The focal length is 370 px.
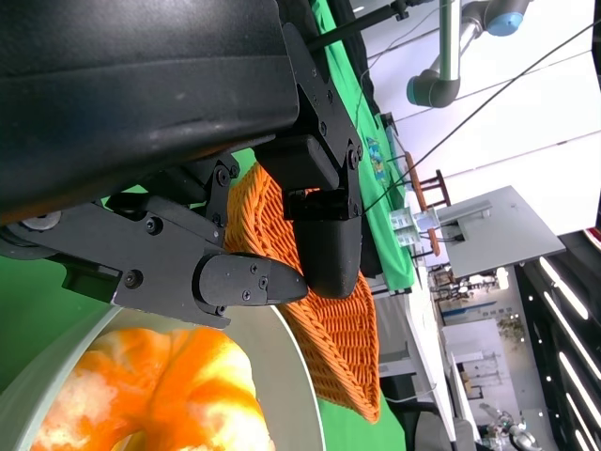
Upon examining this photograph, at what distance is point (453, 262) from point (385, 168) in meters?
0.516

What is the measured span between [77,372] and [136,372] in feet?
0.075

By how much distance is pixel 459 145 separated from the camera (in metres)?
1.994

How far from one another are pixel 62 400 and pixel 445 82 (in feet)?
4.844

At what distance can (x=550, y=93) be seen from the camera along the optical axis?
1.772 m

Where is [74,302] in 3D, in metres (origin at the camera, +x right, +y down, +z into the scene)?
(-0.138, 0.045, 0.216)

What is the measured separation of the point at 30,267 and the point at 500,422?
262.0cm

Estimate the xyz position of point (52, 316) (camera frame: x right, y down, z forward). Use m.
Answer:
(-0.142, 0.050, 0.202)

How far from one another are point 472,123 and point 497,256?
0.918 m

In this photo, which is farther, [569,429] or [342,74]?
[569,429]

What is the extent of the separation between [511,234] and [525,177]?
90.7 cm

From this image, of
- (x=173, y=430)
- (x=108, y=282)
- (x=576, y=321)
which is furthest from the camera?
(x=576, y=321)

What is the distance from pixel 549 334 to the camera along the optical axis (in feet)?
14.523

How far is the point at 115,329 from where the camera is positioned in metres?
0.177

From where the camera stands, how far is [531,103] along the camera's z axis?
5.946ft

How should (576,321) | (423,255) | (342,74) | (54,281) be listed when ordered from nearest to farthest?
1. (54,281)
2. (342,74)
3. (423,255)
4. (576,321)

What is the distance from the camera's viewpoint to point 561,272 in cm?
430.9

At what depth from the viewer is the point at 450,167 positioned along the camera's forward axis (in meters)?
2.076

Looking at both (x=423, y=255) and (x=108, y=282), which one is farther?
(x=423, y=255)

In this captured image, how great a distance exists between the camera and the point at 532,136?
1.913m

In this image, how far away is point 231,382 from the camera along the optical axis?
173mm

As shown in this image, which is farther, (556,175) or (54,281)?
(556,175)

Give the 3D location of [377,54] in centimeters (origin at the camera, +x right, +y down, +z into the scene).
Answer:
(33.0, -80.5, 170.7)
